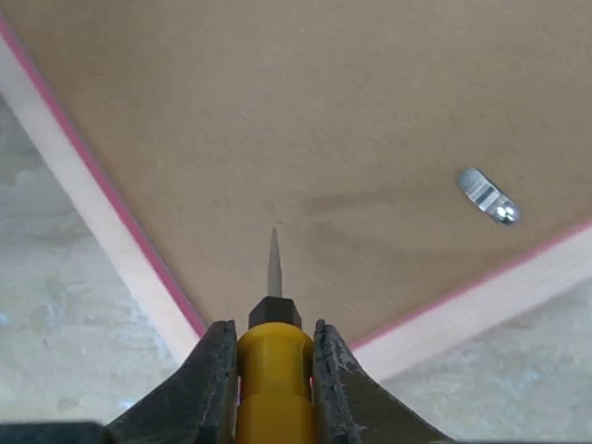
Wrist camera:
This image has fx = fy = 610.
How far back from the lens is the spot at pixel [109, 298]? Round it. -> 10 inches
Along the viewing direction, how far away is the spot at pixel [237, 226]? Round it. -> 8 inches
Not the pixel distance, the real one: how far is the spot at pixel [174, 10] from the spot at pixel [237, 226]? Round it. -> 3 inches
If I'm looking through this camera, how far away is the spot at pixel [174, 10]? Round it. -> 8 inches
How far back from the lens is the spot at pixel [95, 346]? Round it. -> 10 inches
What distance is the spot at pixel [365, 145] from the camera at? Round it. -> 8 inches
distance camera the spot at pixel [151, 440]
Round it. -> 3 inches
